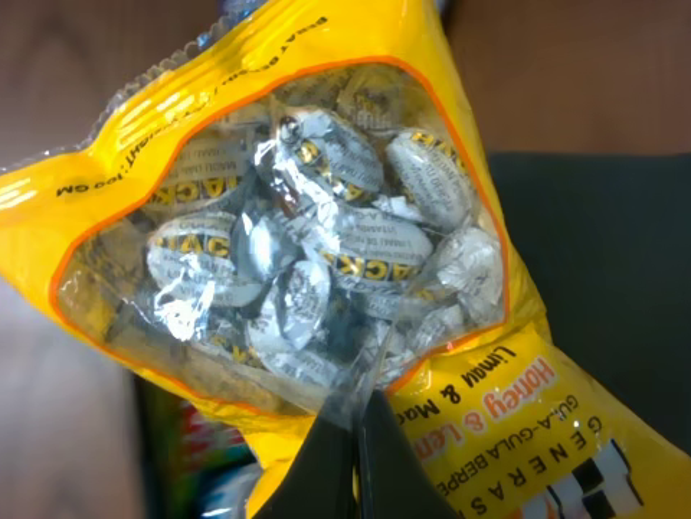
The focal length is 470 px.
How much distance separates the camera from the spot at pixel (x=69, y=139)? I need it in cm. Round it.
Roughly 31 centimeters.
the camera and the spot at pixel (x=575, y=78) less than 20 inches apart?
Yes.
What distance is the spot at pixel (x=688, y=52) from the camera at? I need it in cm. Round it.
32 centimeters, roughly.
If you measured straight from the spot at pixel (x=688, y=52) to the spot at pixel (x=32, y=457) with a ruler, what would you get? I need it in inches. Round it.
My estimate is 20 inches.
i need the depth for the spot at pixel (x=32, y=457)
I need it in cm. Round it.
About 29 centimeters.
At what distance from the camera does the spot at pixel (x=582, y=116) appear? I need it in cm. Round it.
Roughly 32 centimeters.
